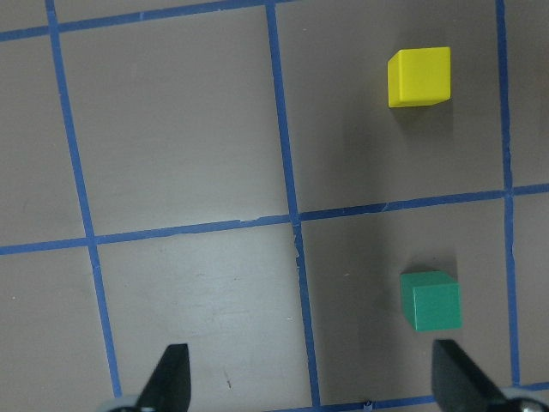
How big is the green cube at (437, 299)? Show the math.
Physical size: about 6.2 cm
Edge pixels: (401, 303), (459, 298)
Size in the image = sqrt((459 - 401)^2 + (303 - 298)^2) = 58 px
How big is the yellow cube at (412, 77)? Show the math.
Physical size: about 6.1 cm
Edge pixels: (388, 77), (449, 77)
Size in the image = 449 - 388 = 61 px
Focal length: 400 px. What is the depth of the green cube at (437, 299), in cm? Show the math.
Depth = focal length * physical size / size in the image = 400 * 6.2 / 58 = 42.8 cm
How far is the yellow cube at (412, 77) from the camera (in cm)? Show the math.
Depth = focal length * physical size / size in the image = 400 * 6.1 / 61 = 40.0 cm
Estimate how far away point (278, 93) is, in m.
0.438
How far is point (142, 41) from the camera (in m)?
0.434
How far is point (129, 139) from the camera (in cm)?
44.9
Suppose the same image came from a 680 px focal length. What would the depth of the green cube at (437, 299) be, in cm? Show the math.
Depth = focal length * physical size / size in the image = 680 * 6.2 / 58 = 72.7 cm
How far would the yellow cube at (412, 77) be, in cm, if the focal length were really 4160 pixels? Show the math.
Depth = focal length * physical size / size in the image = 4160 * 6.1 / 61 = 416.0 cm
